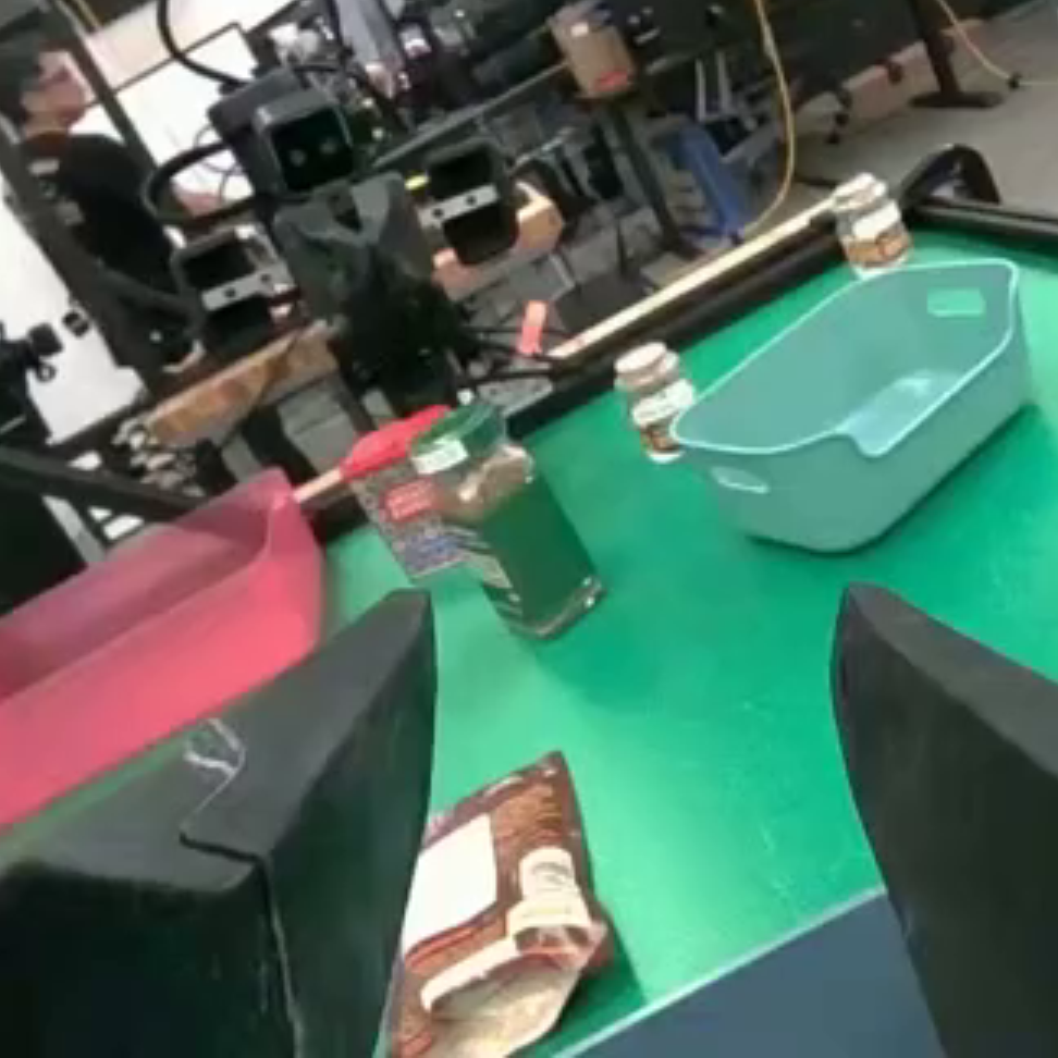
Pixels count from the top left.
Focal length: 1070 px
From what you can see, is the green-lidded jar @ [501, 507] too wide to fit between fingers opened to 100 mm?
no
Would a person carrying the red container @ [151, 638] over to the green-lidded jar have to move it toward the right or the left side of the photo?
right
